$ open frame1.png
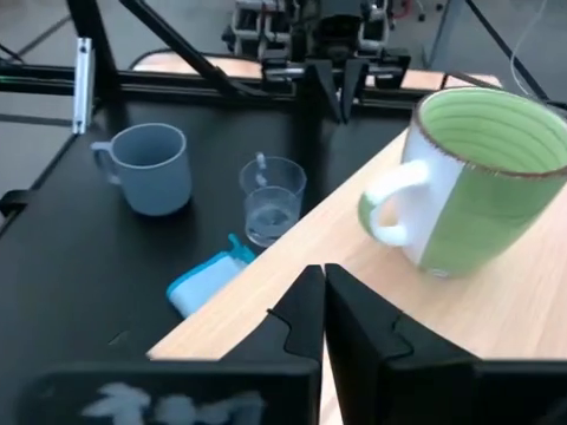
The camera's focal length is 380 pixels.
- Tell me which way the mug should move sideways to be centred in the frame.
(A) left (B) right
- (A) left
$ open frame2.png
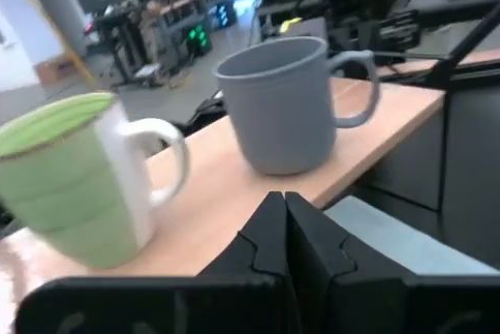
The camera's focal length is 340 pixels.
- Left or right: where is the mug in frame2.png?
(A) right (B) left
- (B) left
